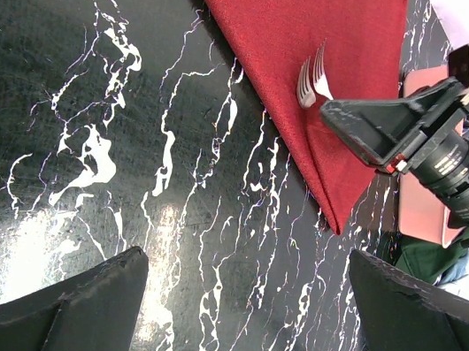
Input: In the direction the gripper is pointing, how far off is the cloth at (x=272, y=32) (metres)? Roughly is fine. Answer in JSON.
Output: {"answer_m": 0.26}
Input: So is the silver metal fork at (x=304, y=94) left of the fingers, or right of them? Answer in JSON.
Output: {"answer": "right"}
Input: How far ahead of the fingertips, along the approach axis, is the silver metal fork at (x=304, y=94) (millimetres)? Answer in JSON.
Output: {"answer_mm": 262}
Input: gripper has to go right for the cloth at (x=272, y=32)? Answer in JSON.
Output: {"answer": true}
